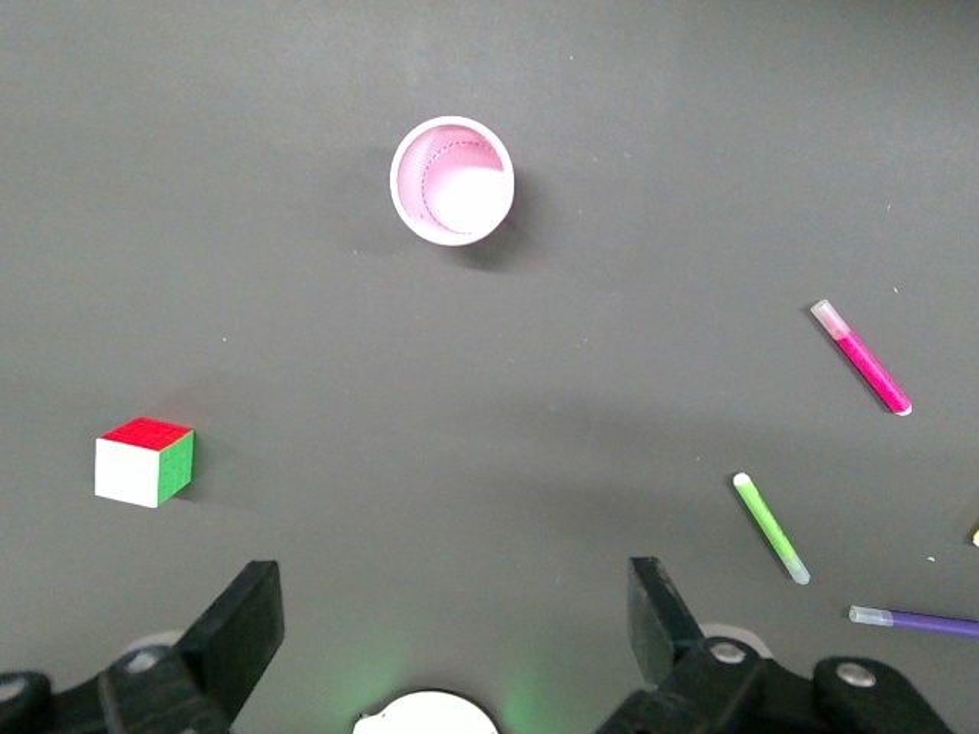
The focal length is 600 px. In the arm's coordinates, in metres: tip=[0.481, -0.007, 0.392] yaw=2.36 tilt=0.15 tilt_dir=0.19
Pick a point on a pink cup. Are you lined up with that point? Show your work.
Pink cup: at (453, 181)
Where the gripper would land: (520, 347)
Error right in the image ≈ -0.056 m
Error up in the image ≈ 0.150 m
Image right, in the arm's axes = (cos(yaw), sin(yaw)) = (cos(2.36), sin(2.36)) = (-0.710, 0.704)
Image up, in the arm's axes = (-sin(yaw), cos(yaw)) = (-0.704, -0.710)
Move = error right × image right + error up × image up = -0.056 × (-0.710, 0.704) + 0.150 × (-0.704, -0.710) = (-0.066, -0.146) m
Target = tip + move = (0.481, -0.007) + (-0.066, -0.146) = (0.415, -0.153) m
Distance to move = √((-0.066)² + (-0.146)²) = 0.160 m
Lined up (within 0.02 m)? 0.160 ≥ 0.02, so no
